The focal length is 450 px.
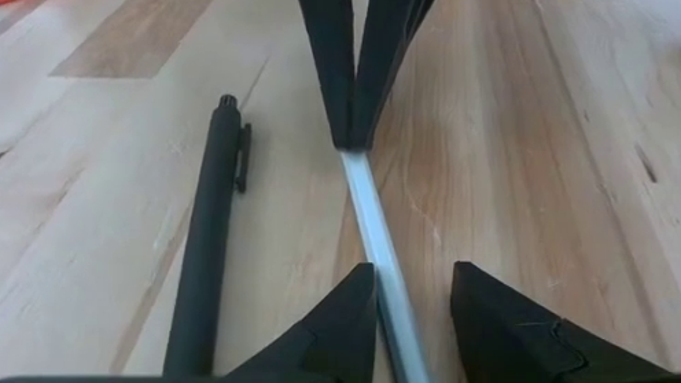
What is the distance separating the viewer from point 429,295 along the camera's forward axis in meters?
0.101

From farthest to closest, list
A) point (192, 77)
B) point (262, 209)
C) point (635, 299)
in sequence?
1. point (192, 77)
2. point (262, 209)
3. point (635, 299)

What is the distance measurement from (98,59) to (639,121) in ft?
0.647

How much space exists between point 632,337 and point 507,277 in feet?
0.092

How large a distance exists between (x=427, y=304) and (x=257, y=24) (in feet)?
0.502

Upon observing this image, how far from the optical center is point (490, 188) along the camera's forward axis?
12.1 cm

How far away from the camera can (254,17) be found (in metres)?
0.206

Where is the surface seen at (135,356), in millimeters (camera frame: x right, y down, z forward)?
(-43, 35, 95)

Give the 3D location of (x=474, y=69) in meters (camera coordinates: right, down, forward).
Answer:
(0.050, -0.045, 0.163)

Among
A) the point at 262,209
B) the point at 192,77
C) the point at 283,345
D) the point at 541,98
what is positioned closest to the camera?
the point at 283,345

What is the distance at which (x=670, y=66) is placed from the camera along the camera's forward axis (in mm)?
159

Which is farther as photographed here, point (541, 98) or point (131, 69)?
point (131, 69)

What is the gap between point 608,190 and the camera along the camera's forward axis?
0.381 ft

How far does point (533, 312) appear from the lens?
7.5 centimetres

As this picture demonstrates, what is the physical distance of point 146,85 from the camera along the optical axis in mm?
168

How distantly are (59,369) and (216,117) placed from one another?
0.080m

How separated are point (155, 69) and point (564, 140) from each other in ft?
0.487

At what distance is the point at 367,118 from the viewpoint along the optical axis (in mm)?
122

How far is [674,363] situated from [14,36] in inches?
10.01

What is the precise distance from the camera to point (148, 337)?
0.098 meters

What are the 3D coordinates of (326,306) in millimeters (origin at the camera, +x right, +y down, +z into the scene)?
(-2, 21, 80)

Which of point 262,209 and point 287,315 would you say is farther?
point 262,209

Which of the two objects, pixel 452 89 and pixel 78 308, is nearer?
pixel 78 308
